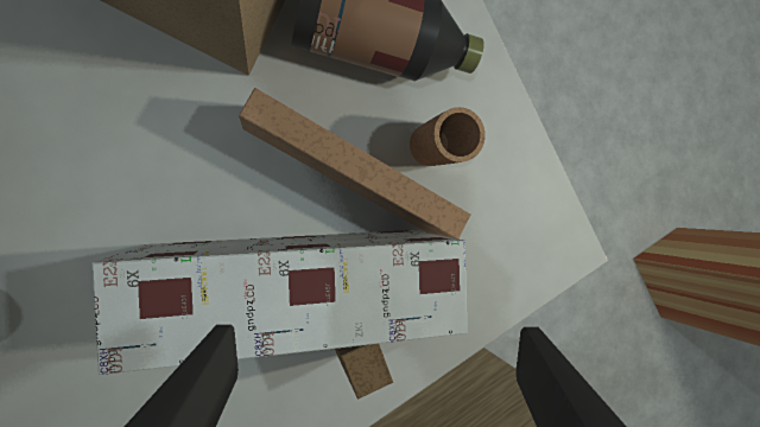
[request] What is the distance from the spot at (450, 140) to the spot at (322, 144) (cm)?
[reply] 13.4
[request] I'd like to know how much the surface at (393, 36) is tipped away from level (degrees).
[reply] 29
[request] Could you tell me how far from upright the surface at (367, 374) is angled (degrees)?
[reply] 90
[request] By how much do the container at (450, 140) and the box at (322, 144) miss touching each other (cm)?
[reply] 2.8
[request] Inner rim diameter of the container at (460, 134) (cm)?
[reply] 3.4
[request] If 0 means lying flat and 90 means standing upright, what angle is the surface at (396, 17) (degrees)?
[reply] 6
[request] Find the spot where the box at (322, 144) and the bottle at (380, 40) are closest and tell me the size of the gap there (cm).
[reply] 5.0
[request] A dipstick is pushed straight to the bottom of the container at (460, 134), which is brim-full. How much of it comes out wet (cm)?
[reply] 6.3
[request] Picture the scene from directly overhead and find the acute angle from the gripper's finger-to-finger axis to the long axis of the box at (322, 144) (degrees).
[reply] 28
